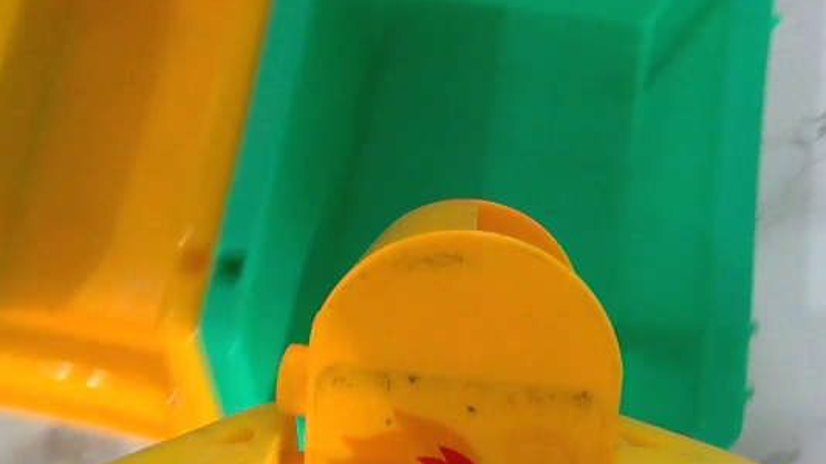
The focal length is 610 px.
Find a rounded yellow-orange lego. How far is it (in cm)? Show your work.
Position in the image: (457, 345)
Endpoints: (302, 388), (621, 388)
Span in pixels = 621 - 302 = 319 px
Real span ≈ 3.8 cm
Distance = focal length × real span / span in pixels = 610 × 3.8 / 319 = 7.3 cm
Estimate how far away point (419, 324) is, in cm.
7.1
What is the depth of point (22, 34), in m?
0.214
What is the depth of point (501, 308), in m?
0.070
